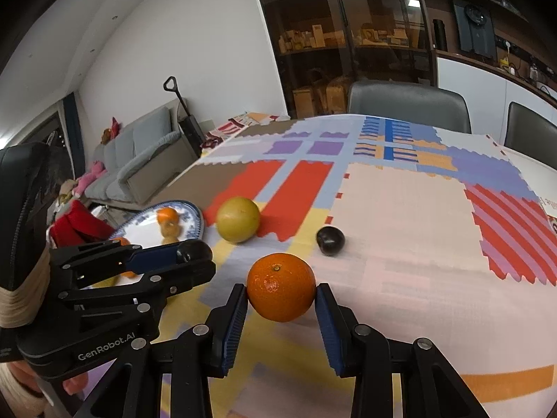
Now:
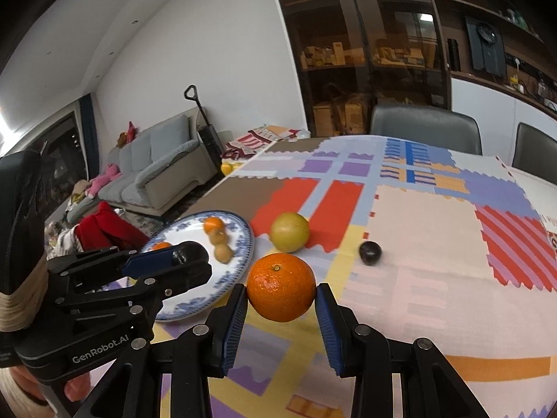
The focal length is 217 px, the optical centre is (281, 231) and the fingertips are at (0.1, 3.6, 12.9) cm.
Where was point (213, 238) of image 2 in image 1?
[164, 230]
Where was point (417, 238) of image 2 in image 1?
[393, 221]
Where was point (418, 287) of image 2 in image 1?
[392, 283]
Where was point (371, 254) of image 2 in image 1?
[329, 242]
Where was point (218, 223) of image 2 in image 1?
[170, 213]
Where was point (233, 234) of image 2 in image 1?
[185, 225]
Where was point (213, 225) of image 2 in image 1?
[165, 216]
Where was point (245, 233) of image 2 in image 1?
[196, 223]
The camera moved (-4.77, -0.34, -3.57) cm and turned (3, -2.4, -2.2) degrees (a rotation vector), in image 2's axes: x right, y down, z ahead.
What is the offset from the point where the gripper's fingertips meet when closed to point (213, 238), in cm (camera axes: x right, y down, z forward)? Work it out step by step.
Match in image 1: (164, 230)
Lens distortion: too large to triangulate
Depth by eye ≈ 29.7 cm
Right of the camera ≈ -9.6 cm
Down from the camera ≈ 1.0 cm
Offset = (right, down, depth) - fingertips = (-9.6, 1.0, 29.7) - (0.1, 3.6, 12.9) = (-9.7, -2.6, 16.8) cm
Is that point where the fingertips would close? no
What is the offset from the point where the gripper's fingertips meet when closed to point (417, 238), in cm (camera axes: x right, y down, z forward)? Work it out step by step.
Match in image 1: (393, 221)
Lens distortion: too large to triangulate
Depth by eye ≈ 24.5 cm
Right of the camera ≈ 18.0 cm
Down from the camera ≈ 0.9 cm
Offset = (right, down, depth) - fingertips = (18.0, 0.9, 24.5) - (0.1, 3.6, 12.9) = (17.9, -2.7, 11.6) cm
Is that point where the fingertips would close? no
